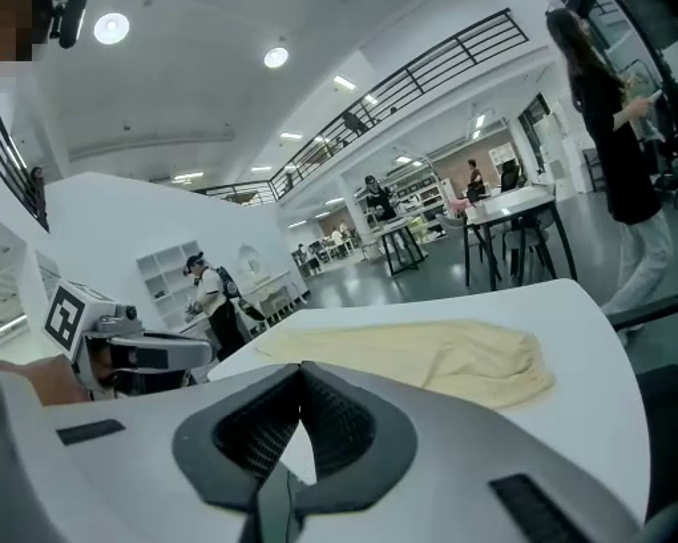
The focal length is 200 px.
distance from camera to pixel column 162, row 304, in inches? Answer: 83.5 in
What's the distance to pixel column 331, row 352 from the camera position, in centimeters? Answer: 60.5 cm
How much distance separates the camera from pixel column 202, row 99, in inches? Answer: 144.3 in
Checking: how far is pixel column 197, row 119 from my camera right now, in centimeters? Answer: 424.5 cm
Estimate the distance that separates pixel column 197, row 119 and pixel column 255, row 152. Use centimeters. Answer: 250.1 cm
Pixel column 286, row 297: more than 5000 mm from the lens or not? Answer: no
